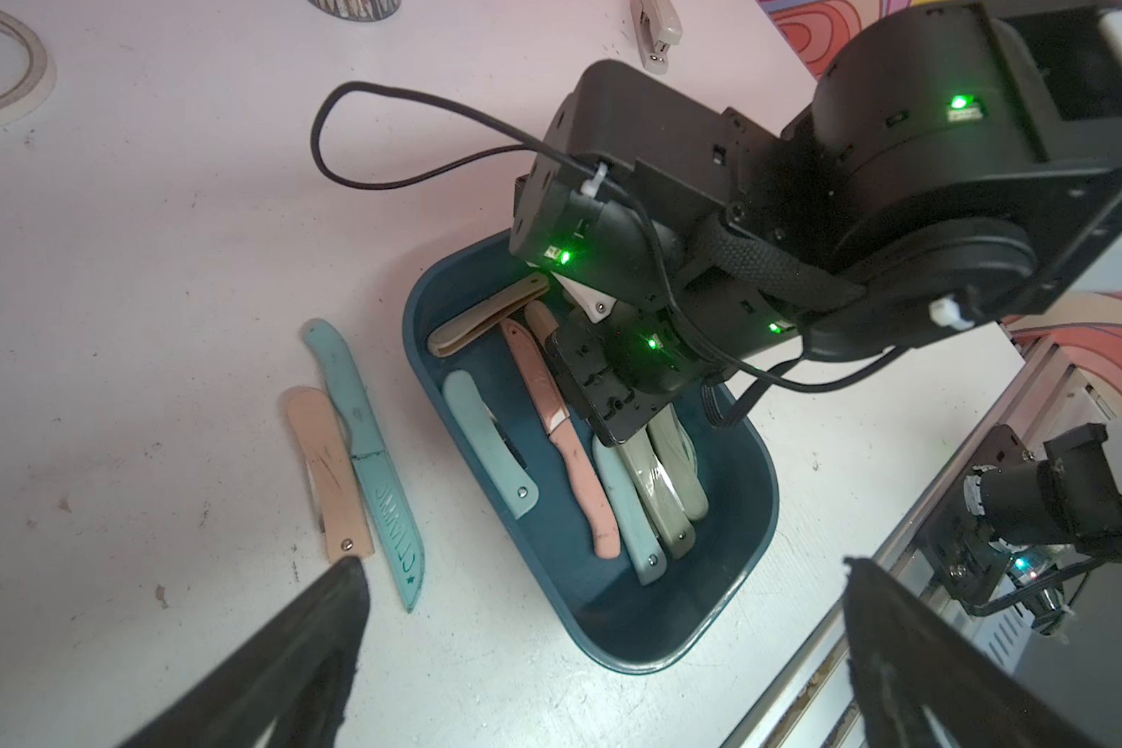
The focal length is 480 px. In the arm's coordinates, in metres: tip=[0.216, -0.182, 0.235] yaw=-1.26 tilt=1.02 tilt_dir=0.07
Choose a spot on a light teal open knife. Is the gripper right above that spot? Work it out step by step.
Light teal open knife: pixel (364, 440)
Where the gripper would land: (458, 590)
Gap right in the image: about -0.064 m
Gap up in the image: about 0.071 m
Image right, in the arm's axes = (cos(yaw), sin(yaw)) = (cos(-1.26), sin(-1.26)) = (0.306, -0.952)
Image up, in the arm's axes = (-sin(yaw), cos(yaw)) = (0.952, 0.306)
Move = gap right * image right + gap up * image up = -0.064 * (0.306, -0.952) + 0.071 * (0.952, 0.306) = (0.048, 0.083) m
New position = tip + move = (0.216, -0.182) + (0.048, 0.083) = (0.264, -0.099) m
Length of the move = sqrt(0.048^2 + 0.083^2) = 0.096 m
Lined up (within 0.02 m)? 0.096 >= 0.02, so no
